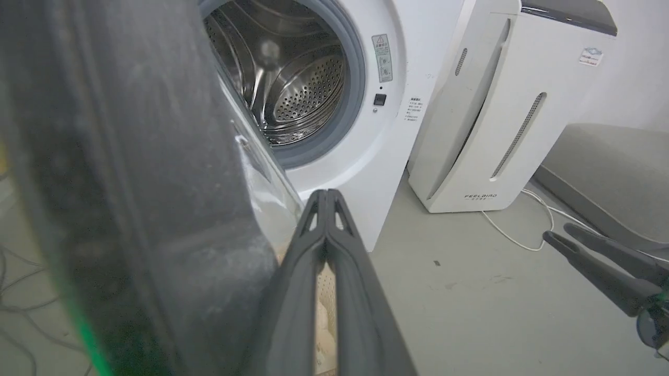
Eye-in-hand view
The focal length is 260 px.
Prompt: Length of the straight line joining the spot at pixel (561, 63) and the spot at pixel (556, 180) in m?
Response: 0.852 metres

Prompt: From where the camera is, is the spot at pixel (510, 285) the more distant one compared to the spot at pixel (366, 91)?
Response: yes

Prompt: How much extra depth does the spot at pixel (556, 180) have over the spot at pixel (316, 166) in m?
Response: 0.680 metres

